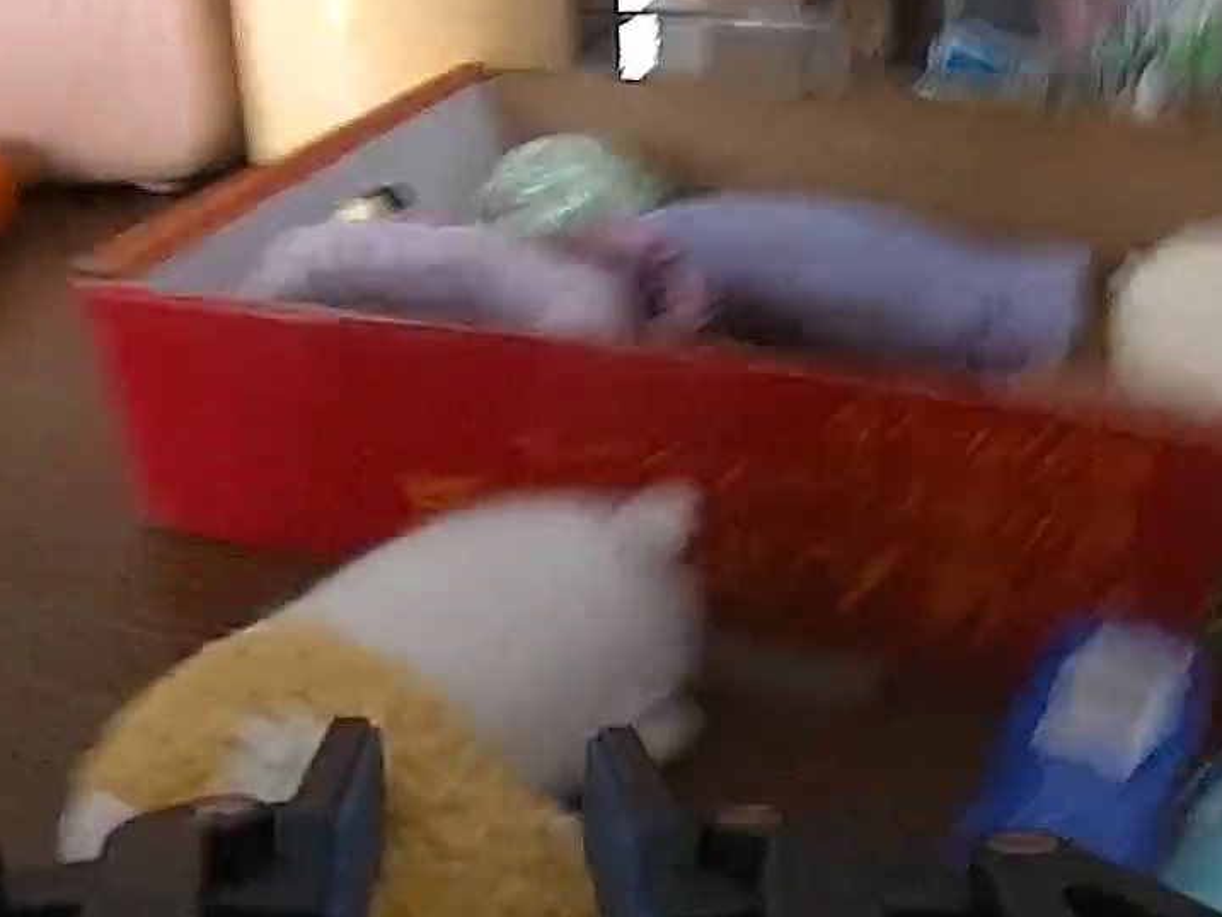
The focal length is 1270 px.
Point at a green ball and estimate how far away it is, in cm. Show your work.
Location: (563, 181)
Edge pixels: (480, 187), (657, 179)
Size in the image = √((657 − 480)² + (187 − 179)²) = 177 px
Real size ≈ 6.1 cm
Depth = focal length × real size / size in the image = 1270 × 6.1 / 177 = 43.8 cm
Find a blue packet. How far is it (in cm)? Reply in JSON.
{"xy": [1089, 730], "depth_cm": 16.2}
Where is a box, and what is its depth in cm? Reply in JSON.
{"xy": [476, 438], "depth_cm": 26.6}
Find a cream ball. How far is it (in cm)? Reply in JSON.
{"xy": [1217, 319], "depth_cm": 29.1}
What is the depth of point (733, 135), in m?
0.438
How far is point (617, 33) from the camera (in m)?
4.347
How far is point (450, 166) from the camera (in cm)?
44.8
